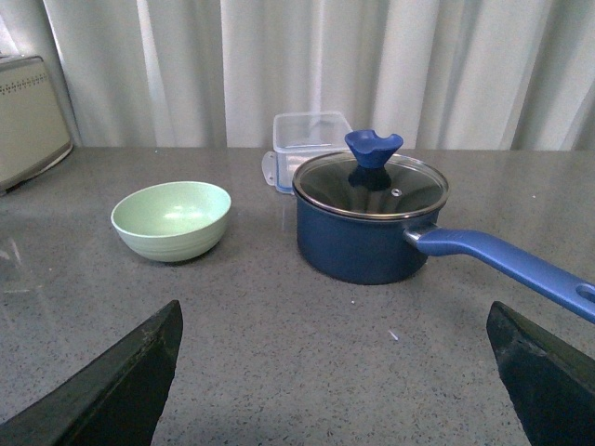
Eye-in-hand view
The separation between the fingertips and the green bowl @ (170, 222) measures 42.5 centimetres.
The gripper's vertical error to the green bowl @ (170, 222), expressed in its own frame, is 16.8 centimetres down.
